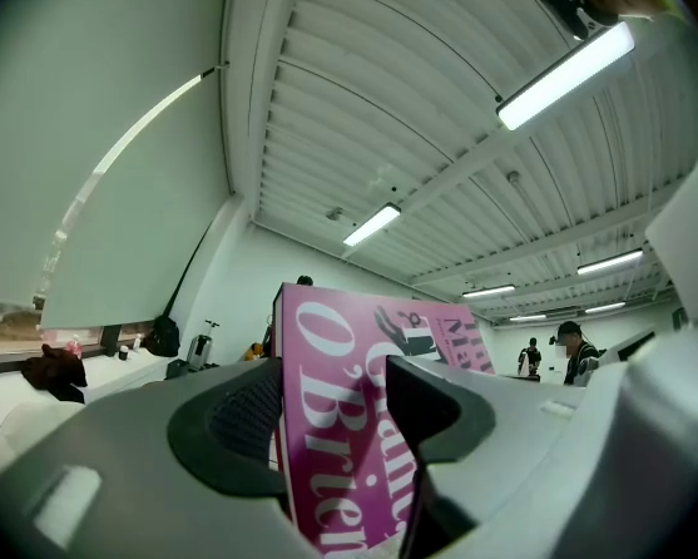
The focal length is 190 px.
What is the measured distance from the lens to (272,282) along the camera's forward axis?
3.284 m

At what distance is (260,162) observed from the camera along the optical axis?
1968 millimetres

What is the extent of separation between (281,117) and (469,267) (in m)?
3.717

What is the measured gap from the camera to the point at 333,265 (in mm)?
3948

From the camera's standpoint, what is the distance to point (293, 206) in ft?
9.403

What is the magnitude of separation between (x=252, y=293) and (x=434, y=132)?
11.127 feet

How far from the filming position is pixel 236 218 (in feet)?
7.761

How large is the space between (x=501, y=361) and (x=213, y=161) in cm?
840.4

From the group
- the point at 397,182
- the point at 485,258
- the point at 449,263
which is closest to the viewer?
the point at 397,182

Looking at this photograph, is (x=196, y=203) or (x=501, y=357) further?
(x=501, y=357)

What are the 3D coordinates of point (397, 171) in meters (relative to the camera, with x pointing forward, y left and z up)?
(1.852, -0.547, 1.173)

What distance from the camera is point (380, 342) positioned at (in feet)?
0.440

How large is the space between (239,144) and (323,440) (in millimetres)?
2322

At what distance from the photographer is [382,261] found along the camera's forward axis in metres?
4.133

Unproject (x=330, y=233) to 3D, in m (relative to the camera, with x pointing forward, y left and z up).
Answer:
(3.495, 0.354, 0.867)

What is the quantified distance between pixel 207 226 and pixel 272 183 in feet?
3.589

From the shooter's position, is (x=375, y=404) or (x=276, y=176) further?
(x=276, y=176)

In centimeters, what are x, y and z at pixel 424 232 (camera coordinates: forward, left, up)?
(282.2, -118.5, 72.6)

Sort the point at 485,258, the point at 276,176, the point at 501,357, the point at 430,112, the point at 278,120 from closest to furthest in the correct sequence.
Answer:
the point at 430,112 < the point at 278,120 < the point at 276,176 < the point at 485,258 < the point at 501,357

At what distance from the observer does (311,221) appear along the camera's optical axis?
3.192 metres

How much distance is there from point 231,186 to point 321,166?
127.0 cm

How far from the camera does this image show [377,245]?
3523 millimetres

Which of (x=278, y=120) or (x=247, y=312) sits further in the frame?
(x=247, y=312)
